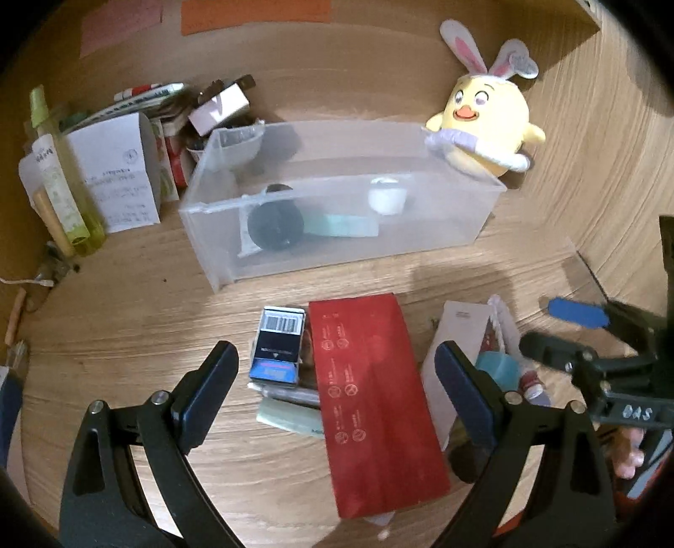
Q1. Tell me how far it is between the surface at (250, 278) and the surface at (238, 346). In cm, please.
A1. 6.0 cm

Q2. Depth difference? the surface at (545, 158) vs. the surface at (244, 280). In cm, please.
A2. 8.8 cm

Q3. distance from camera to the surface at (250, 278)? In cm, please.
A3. 19.9 cm

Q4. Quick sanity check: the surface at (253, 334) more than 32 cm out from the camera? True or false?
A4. False

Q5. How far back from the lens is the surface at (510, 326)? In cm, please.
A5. 16.0 cm

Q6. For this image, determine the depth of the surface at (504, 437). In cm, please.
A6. 4.8 cm

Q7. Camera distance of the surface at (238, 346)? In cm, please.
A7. 16.0 cm

